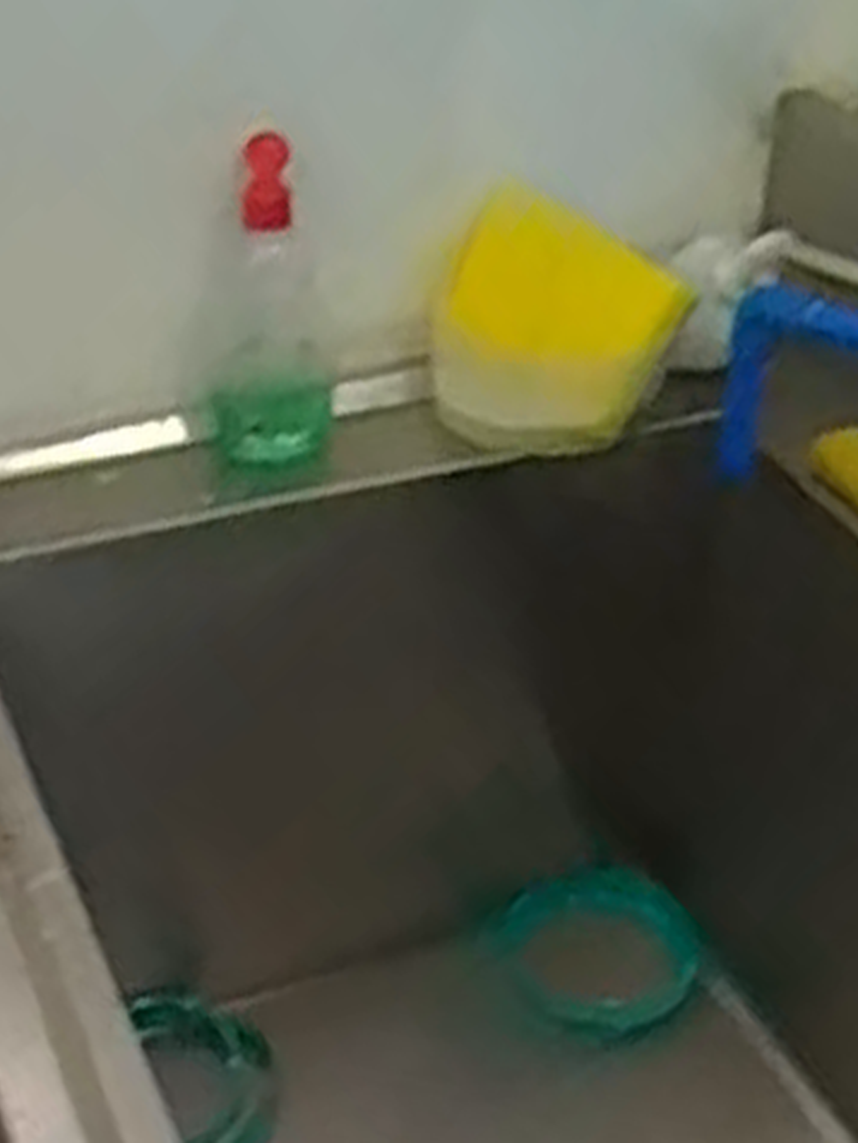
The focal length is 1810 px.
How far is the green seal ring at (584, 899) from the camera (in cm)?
121.9
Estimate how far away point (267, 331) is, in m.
0.954
